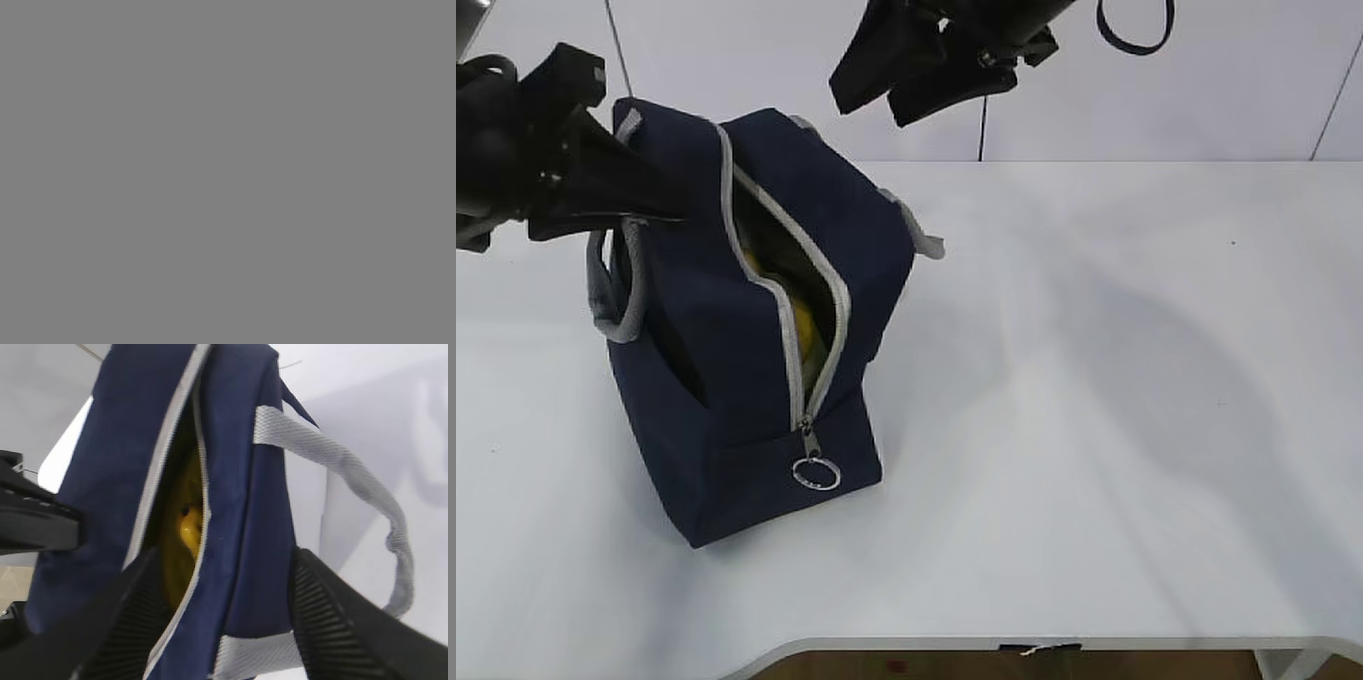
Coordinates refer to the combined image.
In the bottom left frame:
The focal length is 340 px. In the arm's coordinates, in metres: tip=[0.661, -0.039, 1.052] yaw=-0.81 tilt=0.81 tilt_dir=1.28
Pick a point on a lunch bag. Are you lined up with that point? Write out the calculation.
Lunch bag: pixel (241, 470)
Spot straight below the gripper: (271, 575)
Error right in the image: about -0.005 m
Error up in the image: about 0.049 m
Image right, in the arm's axes = (cos(yaw), sin(yaw)) = (cos(-0.81), sin(-0.81)) = (0.689, -0.724)
Image up, in the arm's axes = (-sin(yaw), cos(yaw)) = (0.724, 0.689)
Move = error right * image right + error up * image up = -0.005 * (0.689, -0.724) + 0.049 * (0.724, 0.689) = (0.032, 0.037) m
New position = tip + move = (0.661, -0.039) + (0.032, 0.037) = (0.693, -0.002) m
Distance to move = sqrt(0.032^2 + 0.037^2) = 0.049 m
Lined up (within 0.02 m)? 0.049 >= 0.02, so no
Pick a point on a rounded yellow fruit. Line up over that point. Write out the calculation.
Rounded yellow fruit: pixel (185, 527)
Spot straight below the gripper: (271, 575)
Error right in the image: about -0.078 m
Error up in the image: about 0.037 m
Image right, in the arm's axes = (cos(yaw), sin(yaw)) = (cos(-0.81), sin(-0.81)) = (0.689, -0.724)
Image up, in the arm's axes = (-sin(yaw), cos(yaw)) = (0.724, 0.689)
Move = error right * image right + error up * image up = -0.078 * (0.689, -0.724) + 0.037 * (0.724, 0.689) = (-0.027, 0.082) m
New position = tip + move = (0.661, -0.039) + (-0.027, 0.082) = (0.634, 0.043) m
Distance to move = sqrt((-0.027)^2 + 0.082^2) = 0.086 m
Already lined up (within 0.02 m)? 0.086 >= 0.02, so no
